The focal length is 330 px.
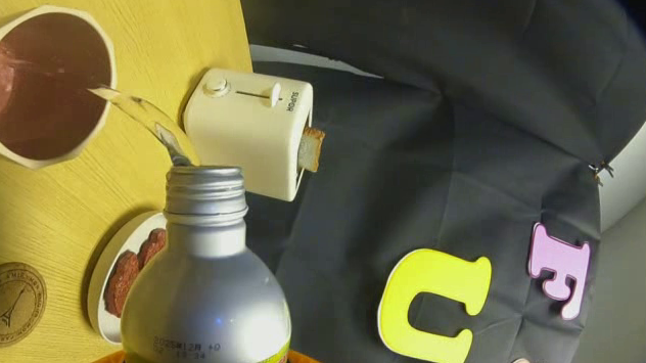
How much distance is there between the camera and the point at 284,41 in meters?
0.83

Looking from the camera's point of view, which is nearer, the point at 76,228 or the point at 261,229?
the point at 76,228

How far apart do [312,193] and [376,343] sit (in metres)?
0.40

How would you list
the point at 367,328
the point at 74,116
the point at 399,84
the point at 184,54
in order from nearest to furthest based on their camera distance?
the point at 74,116 → the point at 184,54 → the point at 367,328 → the point at 399,84

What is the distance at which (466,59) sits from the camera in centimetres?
75.9

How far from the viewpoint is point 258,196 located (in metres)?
0.72

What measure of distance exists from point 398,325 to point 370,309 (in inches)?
3.14

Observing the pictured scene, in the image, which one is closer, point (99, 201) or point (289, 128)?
point (99, 201)

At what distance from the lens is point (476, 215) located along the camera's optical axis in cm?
80.7

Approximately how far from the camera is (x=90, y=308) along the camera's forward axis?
0.26 meters

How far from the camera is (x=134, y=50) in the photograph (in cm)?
27.4

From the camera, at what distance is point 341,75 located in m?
0.92

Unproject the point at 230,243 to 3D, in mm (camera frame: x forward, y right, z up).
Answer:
(99, -28, -22)

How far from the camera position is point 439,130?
88.6 centimetres

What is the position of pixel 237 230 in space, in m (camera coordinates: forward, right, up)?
(0.101, -0.026, -0.017)

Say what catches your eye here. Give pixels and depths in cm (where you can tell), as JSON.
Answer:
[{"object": "clear stream", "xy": [143, 118]}, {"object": "white toaster", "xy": [254, 130], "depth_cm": 39.3}, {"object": "silver bottle", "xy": [204, 293], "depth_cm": 8.8}, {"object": "round brown coaster", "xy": [5, 305], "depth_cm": 16.2}, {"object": "white faceted cup", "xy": [45, 87]}, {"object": "white plate", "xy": [106, 277], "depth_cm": 26.7}]

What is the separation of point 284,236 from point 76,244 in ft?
1.55

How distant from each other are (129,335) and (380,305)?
660mm
